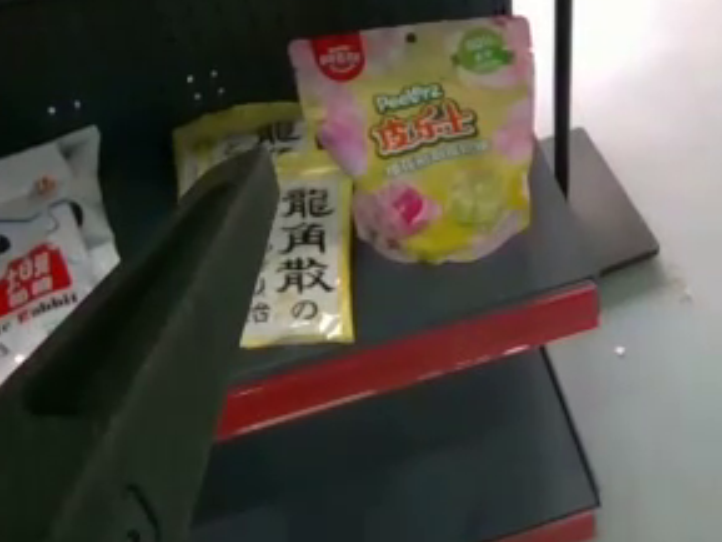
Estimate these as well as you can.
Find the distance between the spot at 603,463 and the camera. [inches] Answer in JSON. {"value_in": 42.5}
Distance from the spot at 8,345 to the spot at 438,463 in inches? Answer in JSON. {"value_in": 19.9}
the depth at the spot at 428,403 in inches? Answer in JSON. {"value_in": 40.9}
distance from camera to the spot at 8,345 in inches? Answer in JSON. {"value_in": 26.8}
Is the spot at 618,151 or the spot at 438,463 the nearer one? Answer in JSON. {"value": "spot at 438,463"}
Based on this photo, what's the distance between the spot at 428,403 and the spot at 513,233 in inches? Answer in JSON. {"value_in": 15.7}
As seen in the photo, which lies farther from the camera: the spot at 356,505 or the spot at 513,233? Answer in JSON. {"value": "spot at 356,505"}
